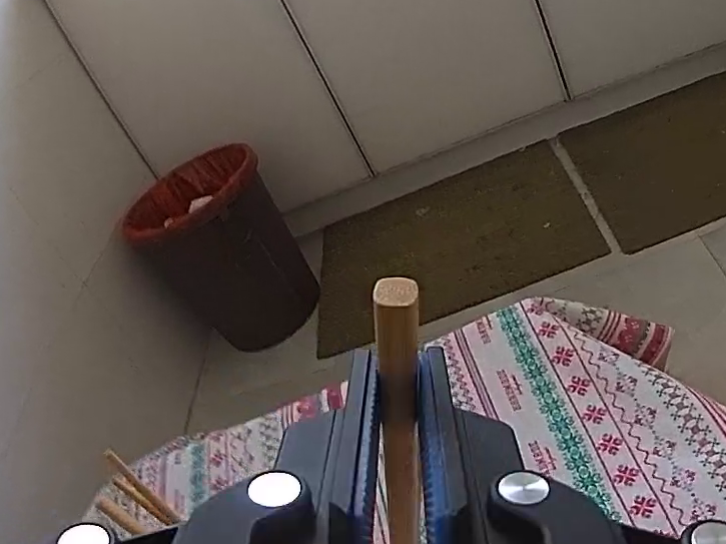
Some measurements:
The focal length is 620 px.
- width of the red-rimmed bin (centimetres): 22
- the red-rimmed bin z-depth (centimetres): 92
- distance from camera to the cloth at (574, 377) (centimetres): 45
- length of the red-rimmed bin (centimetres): 37
